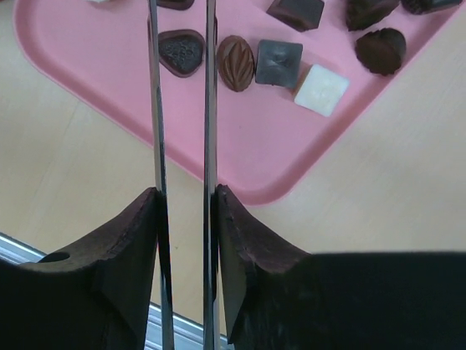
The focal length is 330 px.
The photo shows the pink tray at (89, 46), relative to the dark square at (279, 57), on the left.
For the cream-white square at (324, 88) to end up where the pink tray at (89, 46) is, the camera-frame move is 6 in left, 1 in up and 0 in forward.
